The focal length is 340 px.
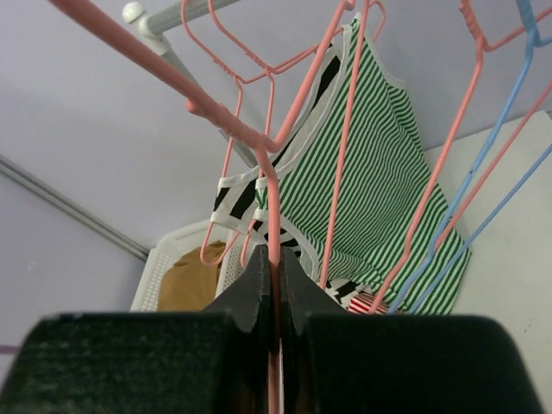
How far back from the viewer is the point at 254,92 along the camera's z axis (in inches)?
25.69

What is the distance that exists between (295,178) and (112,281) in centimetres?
83.2

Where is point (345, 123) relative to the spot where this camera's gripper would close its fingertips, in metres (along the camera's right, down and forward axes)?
(0.087, -0.131, 0.285)

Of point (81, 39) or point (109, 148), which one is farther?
point (109, 148)

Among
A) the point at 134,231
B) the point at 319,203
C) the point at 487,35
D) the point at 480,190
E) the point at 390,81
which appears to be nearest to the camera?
the point at 319,203

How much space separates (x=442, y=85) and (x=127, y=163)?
0.707m

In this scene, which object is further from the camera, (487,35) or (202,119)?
(202,119)

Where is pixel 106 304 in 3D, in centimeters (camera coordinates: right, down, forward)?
(-50.0, 27.2, 96.8)

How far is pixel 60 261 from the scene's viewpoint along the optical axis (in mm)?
887

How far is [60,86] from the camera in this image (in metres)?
0.655

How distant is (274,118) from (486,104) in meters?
0.417

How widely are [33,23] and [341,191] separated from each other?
0.587 metres

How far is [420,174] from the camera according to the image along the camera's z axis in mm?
598

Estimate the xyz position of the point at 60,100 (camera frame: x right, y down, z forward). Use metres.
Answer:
(-0.445, -0.225, 0.680)

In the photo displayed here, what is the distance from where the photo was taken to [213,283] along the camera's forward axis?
754mm

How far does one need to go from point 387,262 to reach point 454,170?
0.843 feet

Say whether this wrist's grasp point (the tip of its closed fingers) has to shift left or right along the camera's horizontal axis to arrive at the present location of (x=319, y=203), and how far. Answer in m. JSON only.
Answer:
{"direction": "right", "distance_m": 0.055}

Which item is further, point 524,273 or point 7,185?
point 7,185

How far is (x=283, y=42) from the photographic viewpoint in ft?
1.891

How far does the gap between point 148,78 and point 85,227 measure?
0.557 m

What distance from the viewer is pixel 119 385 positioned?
3.0 centimetres

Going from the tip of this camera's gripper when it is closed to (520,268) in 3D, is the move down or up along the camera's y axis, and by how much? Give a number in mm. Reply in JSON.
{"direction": "down", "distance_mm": 70}

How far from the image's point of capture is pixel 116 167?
825mm

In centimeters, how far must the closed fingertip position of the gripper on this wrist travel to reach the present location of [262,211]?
23.4

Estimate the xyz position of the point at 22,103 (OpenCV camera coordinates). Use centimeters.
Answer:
(-53.1, -22.1, 69.0)

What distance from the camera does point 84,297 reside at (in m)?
0.917

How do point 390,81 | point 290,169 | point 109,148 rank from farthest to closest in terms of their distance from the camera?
point 109,148 > point 390,81 > point 290,169
